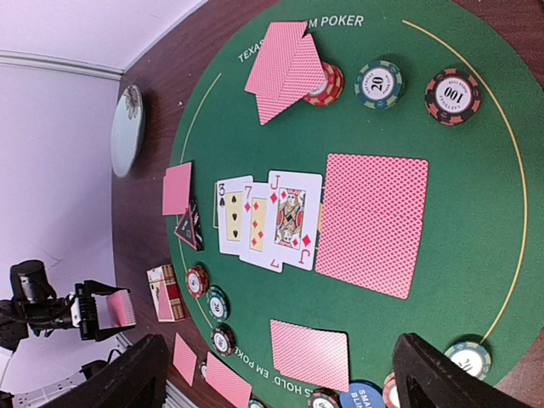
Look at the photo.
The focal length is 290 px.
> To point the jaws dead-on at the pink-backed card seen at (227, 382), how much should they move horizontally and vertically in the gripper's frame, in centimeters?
Move the gripper 7.0cm to the left and 28.1cm down.
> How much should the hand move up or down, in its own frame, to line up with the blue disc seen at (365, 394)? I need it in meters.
In the gripper's own frame, the vertical correction needed to align with the blue disc seen at (365, 394) is 0.158m down.
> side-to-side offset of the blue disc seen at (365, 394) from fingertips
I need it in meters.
I'd say 0.079m to the right.
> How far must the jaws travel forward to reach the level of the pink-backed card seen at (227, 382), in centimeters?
15.1cm in the pointing direction.
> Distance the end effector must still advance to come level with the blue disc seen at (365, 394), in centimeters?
6.3cm.
